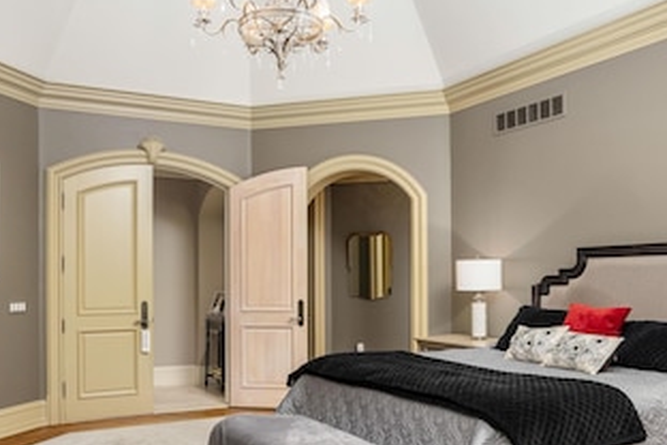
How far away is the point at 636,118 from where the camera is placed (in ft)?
15.5

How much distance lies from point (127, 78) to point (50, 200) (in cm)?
130

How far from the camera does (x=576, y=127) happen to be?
5158 mm

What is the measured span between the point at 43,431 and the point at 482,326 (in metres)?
3.76

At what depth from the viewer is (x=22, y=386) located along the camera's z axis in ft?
18.0

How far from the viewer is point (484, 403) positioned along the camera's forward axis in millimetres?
2639

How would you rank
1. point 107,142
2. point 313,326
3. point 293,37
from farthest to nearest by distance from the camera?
point 313,326 → point 107,142 → point 293,37

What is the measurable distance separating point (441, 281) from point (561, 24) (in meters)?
2.45

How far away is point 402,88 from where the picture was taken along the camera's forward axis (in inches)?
253

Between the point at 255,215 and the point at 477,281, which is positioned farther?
the point at 255,215

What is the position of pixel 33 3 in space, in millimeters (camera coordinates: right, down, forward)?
(-2318, -1674, 5319)

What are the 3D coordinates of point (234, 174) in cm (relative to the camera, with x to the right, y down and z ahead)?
(-99, -46, 676)

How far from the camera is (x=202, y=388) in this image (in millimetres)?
7736

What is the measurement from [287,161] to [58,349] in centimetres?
276

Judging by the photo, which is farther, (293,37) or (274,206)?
(274,206)

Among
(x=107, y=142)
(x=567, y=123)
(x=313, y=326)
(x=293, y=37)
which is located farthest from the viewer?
(x=313, y=326)

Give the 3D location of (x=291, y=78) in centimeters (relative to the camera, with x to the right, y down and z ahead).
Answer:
(-40, -137, 660)

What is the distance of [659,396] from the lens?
3.01m

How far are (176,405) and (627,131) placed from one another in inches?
186

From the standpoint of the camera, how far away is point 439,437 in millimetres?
2769

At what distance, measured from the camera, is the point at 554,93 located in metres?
5.36

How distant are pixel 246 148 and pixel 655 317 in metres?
4.12

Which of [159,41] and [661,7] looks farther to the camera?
[159,41]
